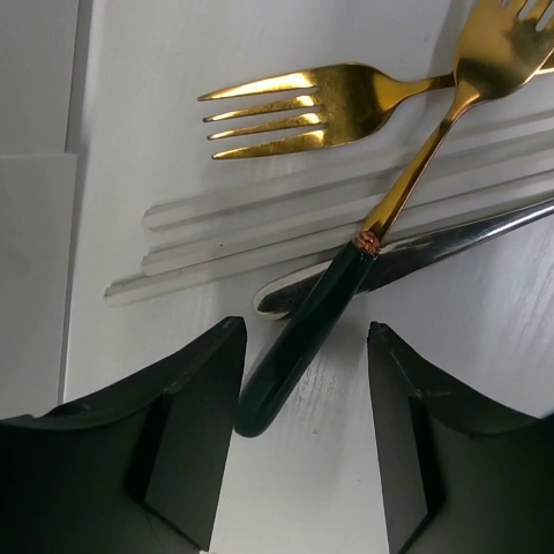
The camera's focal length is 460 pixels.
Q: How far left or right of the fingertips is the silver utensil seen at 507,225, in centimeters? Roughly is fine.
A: Looks like 7 centimeters to the right.
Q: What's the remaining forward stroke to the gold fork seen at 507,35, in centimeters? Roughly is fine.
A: About 5 centimeters, forward only.
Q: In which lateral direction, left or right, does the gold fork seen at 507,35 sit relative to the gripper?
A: For the gold fork seen at 507,35, it's right.
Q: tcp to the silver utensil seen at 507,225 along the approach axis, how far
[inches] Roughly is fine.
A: Around 1 inch to go.
